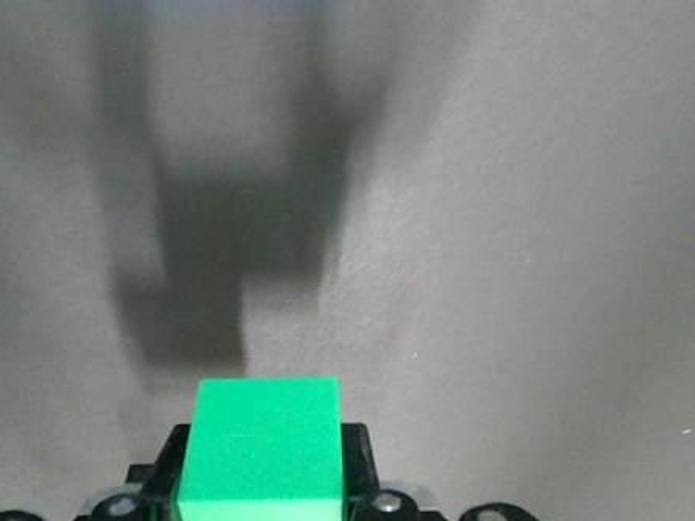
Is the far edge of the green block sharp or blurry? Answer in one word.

Sharp

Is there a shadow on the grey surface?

Yes, there is.

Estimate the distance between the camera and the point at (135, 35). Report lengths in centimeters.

13.9cm

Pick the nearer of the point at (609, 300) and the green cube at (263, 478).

the green cube at (263, 478)

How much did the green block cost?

Can't tell from the photo.

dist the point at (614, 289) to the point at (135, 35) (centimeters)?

15.7cm

